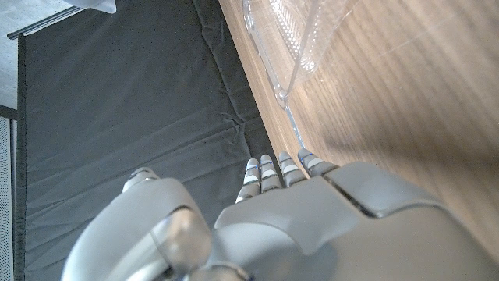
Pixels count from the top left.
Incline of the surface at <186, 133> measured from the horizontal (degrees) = 89
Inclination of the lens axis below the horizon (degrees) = 4
